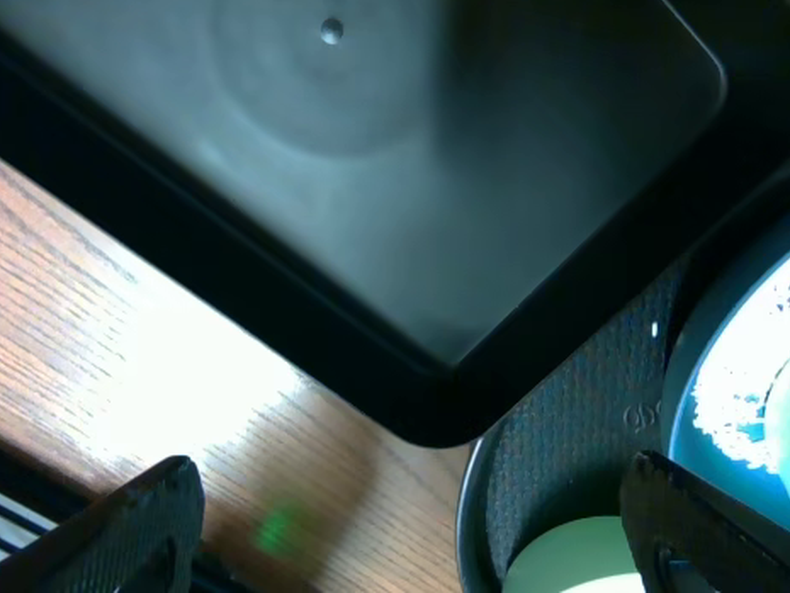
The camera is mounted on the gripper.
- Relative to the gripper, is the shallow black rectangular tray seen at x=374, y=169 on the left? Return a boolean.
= True
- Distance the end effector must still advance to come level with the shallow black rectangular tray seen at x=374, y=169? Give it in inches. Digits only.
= 5.6
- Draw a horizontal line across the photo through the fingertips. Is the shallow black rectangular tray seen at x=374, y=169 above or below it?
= Above
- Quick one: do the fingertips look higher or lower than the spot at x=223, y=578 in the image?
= Higher
